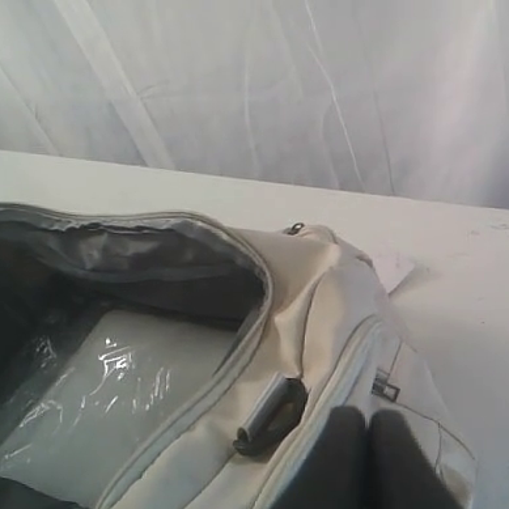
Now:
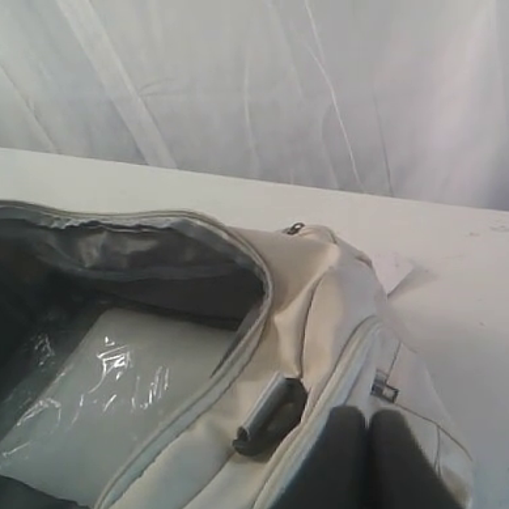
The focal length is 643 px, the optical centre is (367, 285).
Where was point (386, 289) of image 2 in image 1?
[387, 289]
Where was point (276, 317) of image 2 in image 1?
[277, 317]
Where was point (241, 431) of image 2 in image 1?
[241, 431]
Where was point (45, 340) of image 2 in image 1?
[46, 343]
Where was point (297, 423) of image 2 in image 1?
[297, 423]
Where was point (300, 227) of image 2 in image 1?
[300, 227]
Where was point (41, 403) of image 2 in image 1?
[42, 405]
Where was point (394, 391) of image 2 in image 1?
[395, 390]
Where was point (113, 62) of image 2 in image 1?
[112, 63]
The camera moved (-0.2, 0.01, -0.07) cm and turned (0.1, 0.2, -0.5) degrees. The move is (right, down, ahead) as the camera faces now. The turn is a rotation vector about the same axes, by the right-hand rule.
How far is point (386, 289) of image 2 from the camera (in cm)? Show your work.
Same point in image 1: (387, 289)
Lens distortion: small
With the camera's turn undone = (387, 289) rotated by (-0.1, -0.2, 0.5) degrees = (385, 290)
Disparity in x = 385 - 386 = -1 px, too small to triangulate
Depth ≈ 61.4 cm
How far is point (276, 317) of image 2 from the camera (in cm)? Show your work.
Same point in image 1: (277, 317)
Lens distortion: small
With the camera's turn undone = (277, 317) rotated by (-0.1, -0.2, 0.5) degrees = (274, 317)
Disparity in x = 274 - 276 = -2 px, too small to triangulate
Depth ≈ 39.4 cm
